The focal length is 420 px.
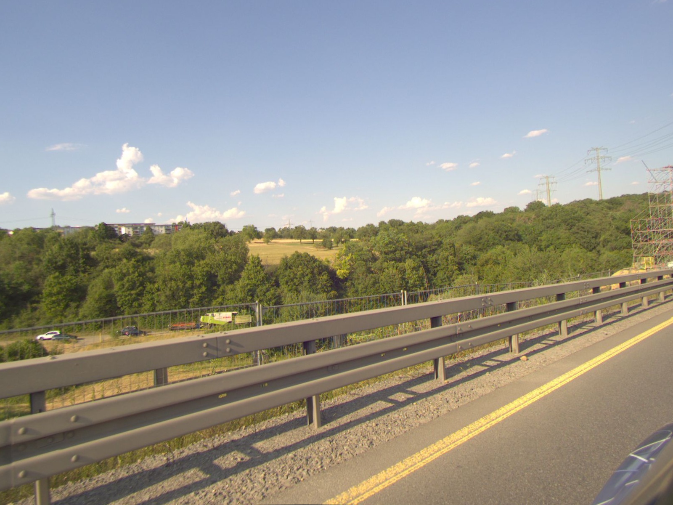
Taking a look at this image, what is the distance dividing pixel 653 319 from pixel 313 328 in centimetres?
5026

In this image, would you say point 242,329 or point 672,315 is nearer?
point 672,315

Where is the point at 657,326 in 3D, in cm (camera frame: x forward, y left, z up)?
(843, -607, -135)

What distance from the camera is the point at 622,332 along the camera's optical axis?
7768 mm

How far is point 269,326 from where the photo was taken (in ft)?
196

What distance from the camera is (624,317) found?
9530 millimetres

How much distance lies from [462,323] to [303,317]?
47070 millimetres

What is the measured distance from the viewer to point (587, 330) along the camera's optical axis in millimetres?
8032

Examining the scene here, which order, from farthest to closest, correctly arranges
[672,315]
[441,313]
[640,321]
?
[441,313], [672,315], [640,321]

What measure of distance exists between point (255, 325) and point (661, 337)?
172ft

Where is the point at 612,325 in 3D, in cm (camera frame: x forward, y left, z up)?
(847, -529, -135)

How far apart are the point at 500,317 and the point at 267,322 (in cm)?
5056

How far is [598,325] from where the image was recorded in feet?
27.9

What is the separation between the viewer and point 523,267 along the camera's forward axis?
7822 cm

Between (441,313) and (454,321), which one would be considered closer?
(454,321)

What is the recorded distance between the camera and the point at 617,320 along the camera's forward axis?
912 centimetres

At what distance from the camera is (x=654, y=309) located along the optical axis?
10.8 metres

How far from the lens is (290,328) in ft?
188

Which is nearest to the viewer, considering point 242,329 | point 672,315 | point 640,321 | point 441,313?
point 640,321

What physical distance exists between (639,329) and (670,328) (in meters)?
0.63

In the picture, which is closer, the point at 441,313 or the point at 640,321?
the point at 640,321

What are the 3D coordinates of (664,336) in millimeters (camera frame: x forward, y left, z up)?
(7397, -5442, -1347)

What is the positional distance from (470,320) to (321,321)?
48671mm
